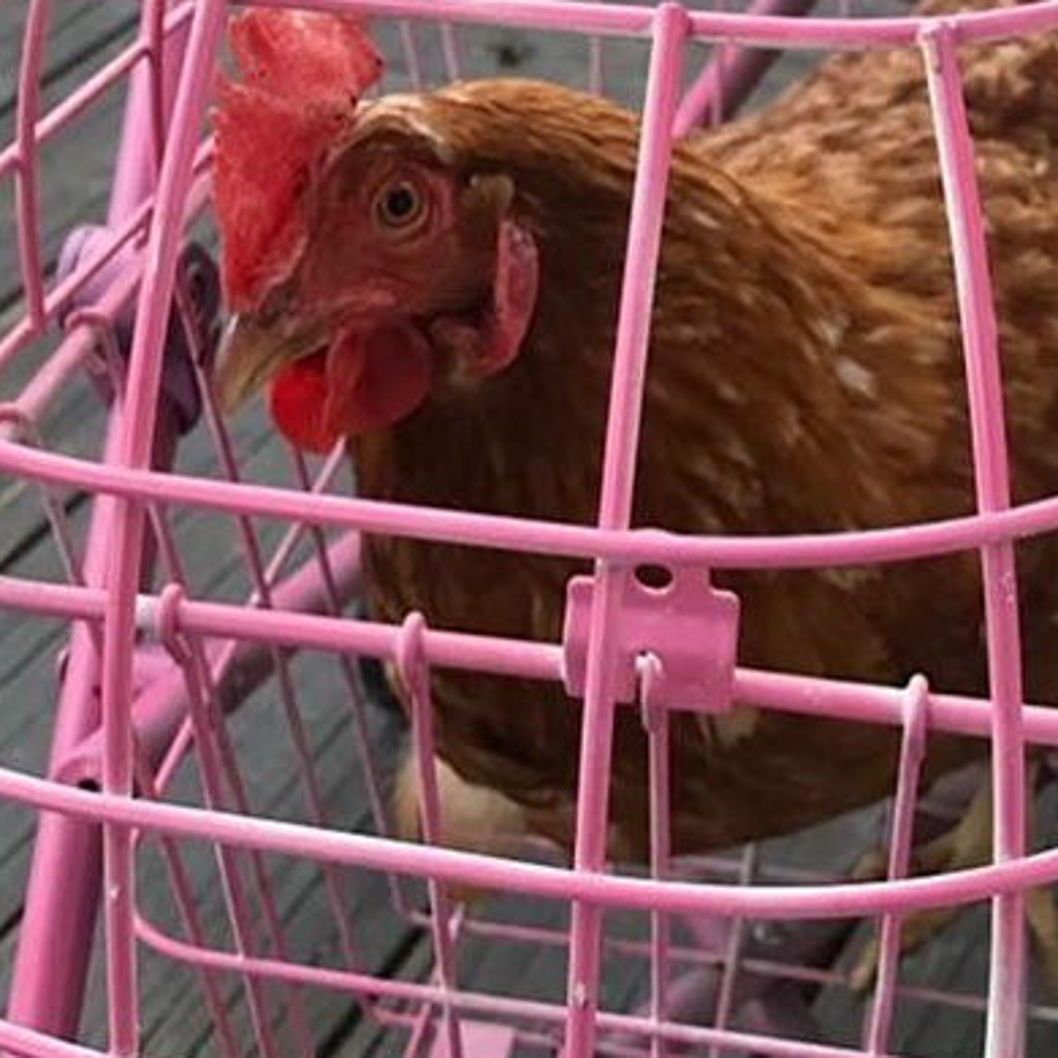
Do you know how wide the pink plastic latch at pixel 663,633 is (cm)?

3.1 cm

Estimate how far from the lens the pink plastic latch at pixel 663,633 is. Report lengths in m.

0.597 m

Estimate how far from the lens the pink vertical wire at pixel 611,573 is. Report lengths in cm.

58.5 cm

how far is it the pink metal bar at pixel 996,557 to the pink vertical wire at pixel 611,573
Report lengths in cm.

7.0 cm

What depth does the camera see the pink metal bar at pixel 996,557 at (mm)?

593 mm

